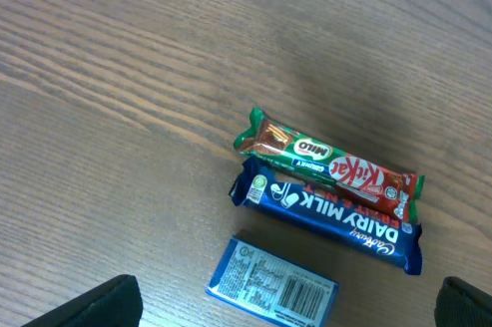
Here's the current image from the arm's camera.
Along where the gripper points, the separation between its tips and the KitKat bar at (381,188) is 5 in.
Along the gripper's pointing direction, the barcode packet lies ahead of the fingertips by 3 in.
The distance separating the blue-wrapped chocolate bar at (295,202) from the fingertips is 5 in.
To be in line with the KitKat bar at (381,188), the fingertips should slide 3 in right.
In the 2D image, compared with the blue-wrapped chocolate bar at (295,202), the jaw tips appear lower.
